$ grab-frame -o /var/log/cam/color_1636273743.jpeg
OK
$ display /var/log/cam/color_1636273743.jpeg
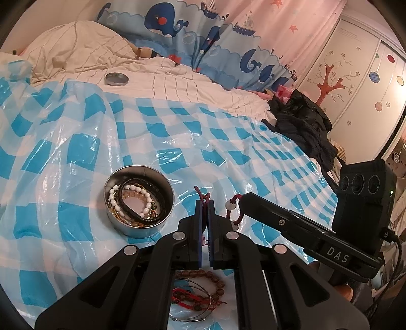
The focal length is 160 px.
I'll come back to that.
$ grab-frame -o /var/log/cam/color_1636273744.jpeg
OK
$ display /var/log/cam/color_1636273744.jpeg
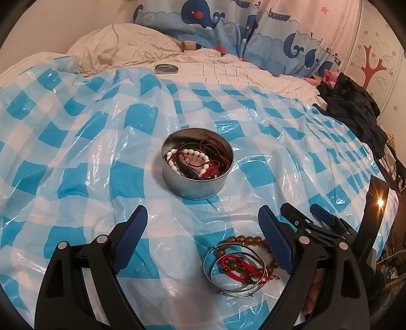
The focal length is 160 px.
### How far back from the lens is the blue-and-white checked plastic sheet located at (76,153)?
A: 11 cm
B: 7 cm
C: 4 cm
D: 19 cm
D

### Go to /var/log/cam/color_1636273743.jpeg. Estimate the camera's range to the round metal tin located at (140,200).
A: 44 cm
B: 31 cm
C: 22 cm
C

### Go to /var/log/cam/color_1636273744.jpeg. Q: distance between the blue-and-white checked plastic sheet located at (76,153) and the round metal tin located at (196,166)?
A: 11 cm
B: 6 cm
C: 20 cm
C

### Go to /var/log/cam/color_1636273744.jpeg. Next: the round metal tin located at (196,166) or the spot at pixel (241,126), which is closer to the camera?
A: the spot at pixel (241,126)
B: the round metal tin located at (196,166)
B

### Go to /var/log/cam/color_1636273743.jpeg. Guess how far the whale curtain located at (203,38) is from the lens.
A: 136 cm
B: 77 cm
B

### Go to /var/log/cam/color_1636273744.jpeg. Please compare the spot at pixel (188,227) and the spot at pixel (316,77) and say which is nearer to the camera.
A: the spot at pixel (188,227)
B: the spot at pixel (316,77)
A

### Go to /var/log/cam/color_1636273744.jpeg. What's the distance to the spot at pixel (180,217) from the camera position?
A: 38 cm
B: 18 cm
B

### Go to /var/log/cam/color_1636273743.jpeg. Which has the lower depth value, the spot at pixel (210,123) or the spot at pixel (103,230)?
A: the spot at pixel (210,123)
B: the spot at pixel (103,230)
B

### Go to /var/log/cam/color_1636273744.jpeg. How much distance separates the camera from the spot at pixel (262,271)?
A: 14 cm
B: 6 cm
A

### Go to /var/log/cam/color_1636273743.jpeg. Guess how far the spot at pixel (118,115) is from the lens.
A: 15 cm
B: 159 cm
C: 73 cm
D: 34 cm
D

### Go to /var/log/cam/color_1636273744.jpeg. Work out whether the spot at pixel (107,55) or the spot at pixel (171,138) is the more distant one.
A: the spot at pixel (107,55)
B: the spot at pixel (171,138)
A

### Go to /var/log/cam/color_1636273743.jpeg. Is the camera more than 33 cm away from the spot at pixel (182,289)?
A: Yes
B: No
B

